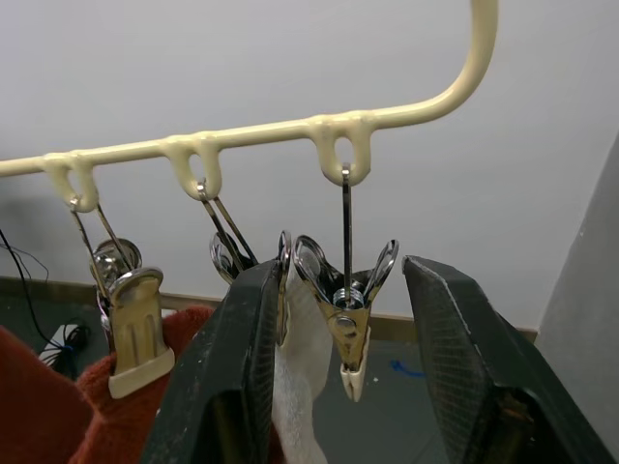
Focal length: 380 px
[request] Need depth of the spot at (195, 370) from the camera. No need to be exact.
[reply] 6 cm
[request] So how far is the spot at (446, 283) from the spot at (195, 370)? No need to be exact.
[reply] 5 cm
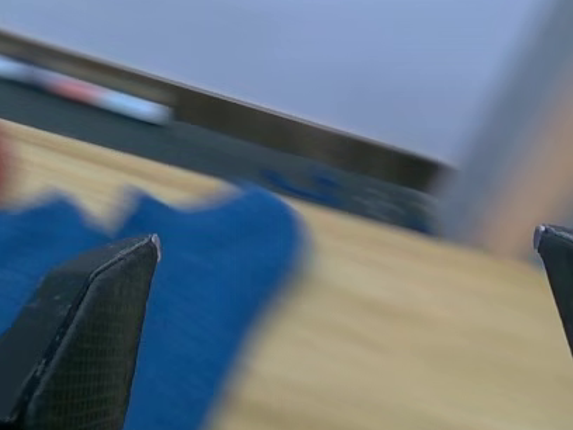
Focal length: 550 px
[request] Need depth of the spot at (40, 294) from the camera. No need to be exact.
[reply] 7 cm
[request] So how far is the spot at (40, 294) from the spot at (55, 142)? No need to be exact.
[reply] 24 cm
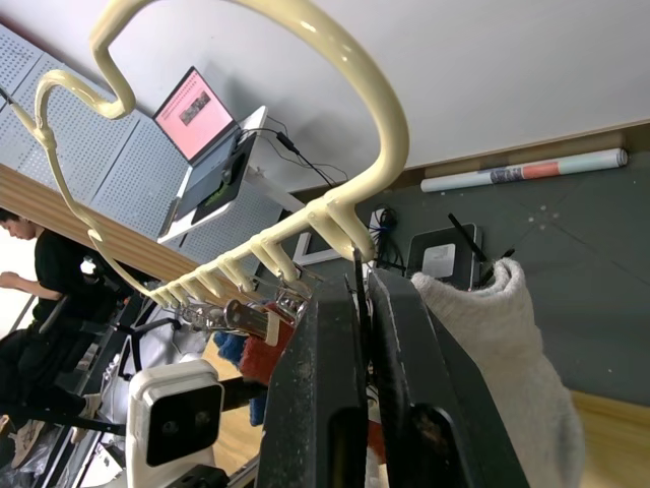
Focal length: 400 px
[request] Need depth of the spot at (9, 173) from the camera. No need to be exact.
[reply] 46 cm
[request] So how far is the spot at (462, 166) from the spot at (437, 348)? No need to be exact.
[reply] 131 cm
